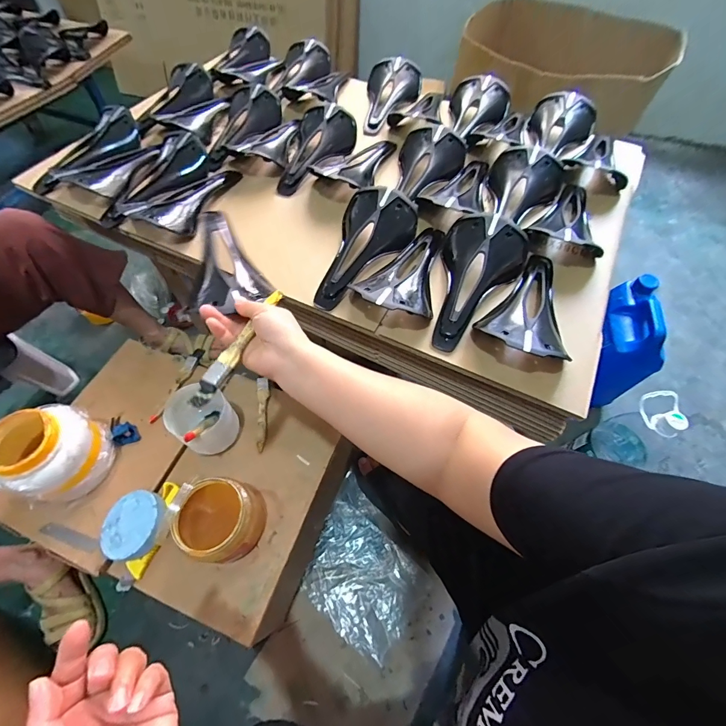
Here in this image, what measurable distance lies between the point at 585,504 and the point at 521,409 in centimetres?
31.0

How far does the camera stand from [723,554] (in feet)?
0.49

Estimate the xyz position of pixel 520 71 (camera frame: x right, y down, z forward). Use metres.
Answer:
(0.452, -0.838, 1.029)

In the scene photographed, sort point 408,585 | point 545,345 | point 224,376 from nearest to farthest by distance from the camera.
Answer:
1. point 224,376
2. point 545,345
3. point 408,585

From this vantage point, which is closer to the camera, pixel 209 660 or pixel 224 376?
pixel 224 376

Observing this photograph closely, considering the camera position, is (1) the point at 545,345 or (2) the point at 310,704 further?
(2) the point at 310,704

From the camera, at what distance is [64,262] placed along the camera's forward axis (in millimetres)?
654

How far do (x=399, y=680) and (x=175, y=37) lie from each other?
2.22 meters

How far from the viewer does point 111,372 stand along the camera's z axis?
691 millimetres

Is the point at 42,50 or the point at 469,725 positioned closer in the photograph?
the point at 469,725

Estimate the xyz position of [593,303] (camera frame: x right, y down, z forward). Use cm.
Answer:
(36.0, -9.4, 55.9)

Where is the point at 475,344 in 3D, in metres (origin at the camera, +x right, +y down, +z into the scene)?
(0.162, -0.027, 0.518)

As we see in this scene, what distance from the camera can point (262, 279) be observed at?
0.52 meters

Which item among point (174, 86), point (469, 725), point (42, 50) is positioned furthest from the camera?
point (42, 50)

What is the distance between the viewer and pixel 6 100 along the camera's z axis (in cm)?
103.5

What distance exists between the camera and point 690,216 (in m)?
1.33

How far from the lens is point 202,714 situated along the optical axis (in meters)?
0.64

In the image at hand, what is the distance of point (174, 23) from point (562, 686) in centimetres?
213.6

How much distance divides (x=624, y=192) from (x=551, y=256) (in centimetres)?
22.7

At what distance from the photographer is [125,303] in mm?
811

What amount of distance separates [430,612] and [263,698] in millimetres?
335

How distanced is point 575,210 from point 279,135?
59.9 centimetres

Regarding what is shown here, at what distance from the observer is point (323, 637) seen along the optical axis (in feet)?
2.28
